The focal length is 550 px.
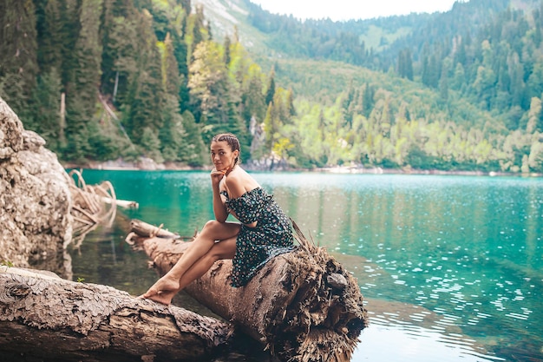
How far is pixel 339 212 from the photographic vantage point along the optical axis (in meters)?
32.0

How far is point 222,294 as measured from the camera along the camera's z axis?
755 cm

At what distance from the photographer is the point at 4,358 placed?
5.39 m

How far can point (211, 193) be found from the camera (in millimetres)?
41156

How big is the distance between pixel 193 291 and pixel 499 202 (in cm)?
4118

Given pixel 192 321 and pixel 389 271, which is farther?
pixel 389 271

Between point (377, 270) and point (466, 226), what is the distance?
49.3ft

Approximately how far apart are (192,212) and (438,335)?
19605 millimetres

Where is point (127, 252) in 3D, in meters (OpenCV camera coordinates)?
(-3.57, 1.77, 13.80)

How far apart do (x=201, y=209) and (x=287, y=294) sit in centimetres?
2306

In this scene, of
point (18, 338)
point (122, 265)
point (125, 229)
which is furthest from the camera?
point (125, 229)

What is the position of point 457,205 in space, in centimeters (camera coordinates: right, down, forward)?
(1380, 180, 4112)

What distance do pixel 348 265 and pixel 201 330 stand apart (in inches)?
343

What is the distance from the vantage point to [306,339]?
5883 millimetres

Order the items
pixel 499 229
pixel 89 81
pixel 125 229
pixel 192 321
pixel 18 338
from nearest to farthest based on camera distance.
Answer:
pixel 18 338, pixel 192 321, pixel 125 229, pixel 499 229, pixel 89 81

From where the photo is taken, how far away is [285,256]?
6.00m

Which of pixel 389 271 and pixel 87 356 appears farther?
pixel 389 271

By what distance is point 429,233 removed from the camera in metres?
23.7

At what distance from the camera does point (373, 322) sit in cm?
906

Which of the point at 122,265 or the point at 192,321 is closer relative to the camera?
the point at 192,321

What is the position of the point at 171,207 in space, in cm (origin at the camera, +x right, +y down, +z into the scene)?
(-530, 138, 2936)

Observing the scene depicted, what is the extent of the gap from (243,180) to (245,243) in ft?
2.45

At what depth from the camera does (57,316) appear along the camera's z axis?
5.53 metres
